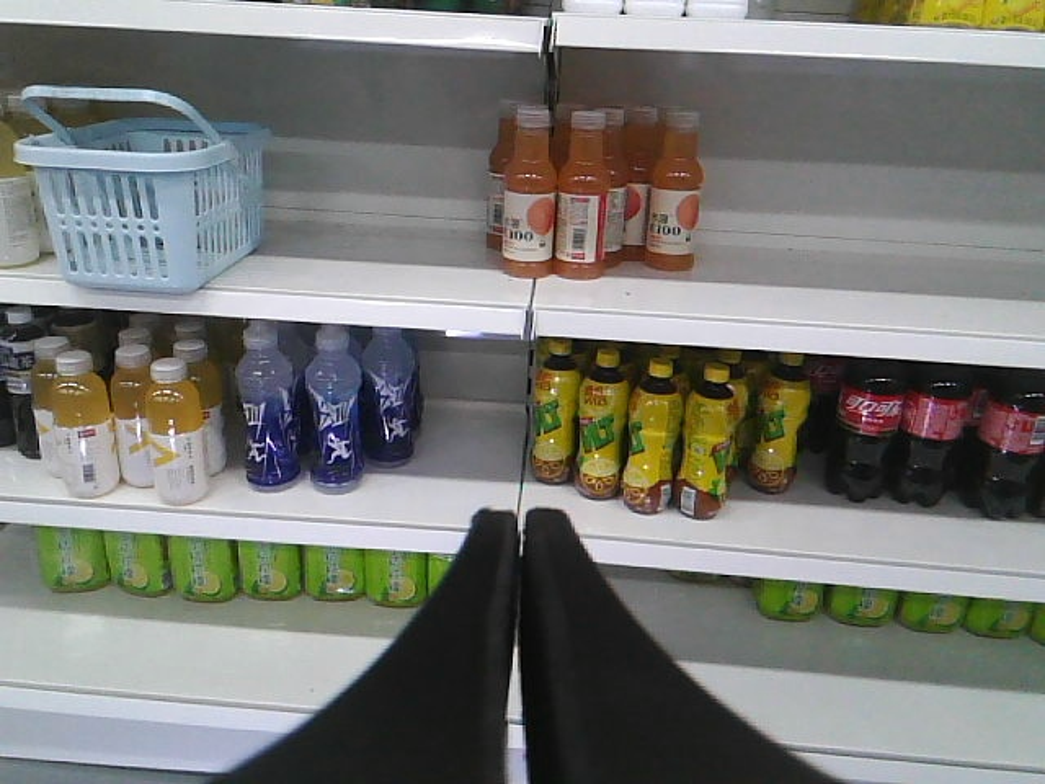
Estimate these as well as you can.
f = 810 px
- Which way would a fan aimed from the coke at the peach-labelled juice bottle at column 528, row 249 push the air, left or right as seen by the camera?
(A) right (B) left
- B
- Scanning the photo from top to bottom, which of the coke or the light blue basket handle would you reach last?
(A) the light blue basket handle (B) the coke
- B
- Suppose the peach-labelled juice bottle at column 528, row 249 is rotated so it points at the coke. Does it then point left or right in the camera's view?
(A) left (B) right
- B
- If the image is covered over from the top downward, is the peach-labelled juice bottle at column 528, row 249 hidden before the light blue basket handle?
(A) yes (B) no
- B
